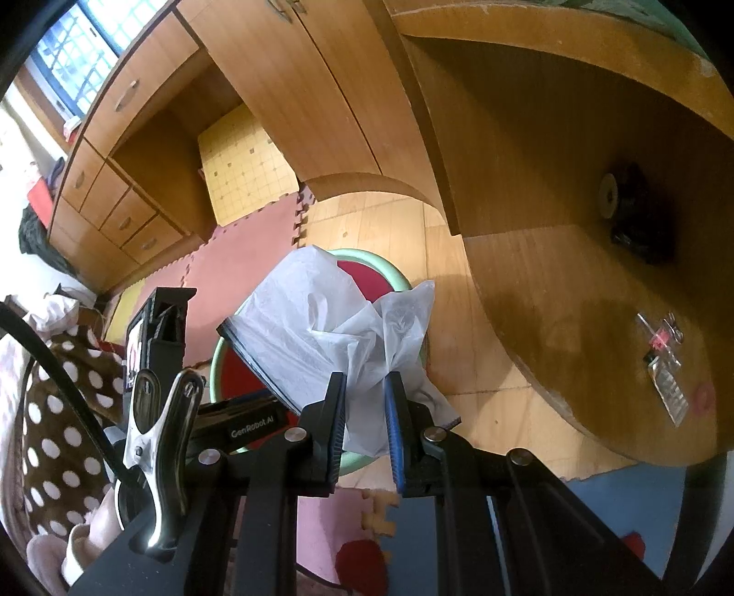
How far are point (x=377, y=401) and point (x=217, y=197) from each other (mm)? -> 1225 millimetres
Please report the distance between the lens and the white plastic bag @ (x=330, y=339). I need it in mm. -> 135 millimetres
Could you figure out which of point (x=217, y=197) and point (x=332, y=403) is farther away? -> point (x=217, y=197)
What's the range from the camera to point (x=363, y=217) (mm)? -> 739 millimetres
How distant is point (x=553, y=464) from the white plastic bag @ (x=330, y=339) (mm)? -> 417 millimetres
